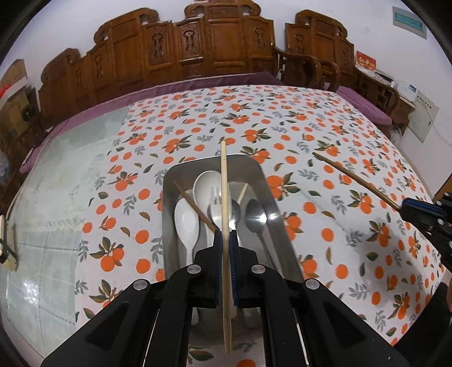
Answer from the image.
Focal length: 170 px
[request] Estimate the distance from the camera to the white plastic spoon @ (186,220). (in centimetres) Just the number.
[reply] 21.0
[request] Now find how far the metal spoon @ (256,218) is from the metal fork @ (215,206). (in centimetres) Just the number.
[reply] 5.9
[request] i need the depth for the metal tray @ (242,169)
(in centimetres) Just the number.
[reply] 23.9
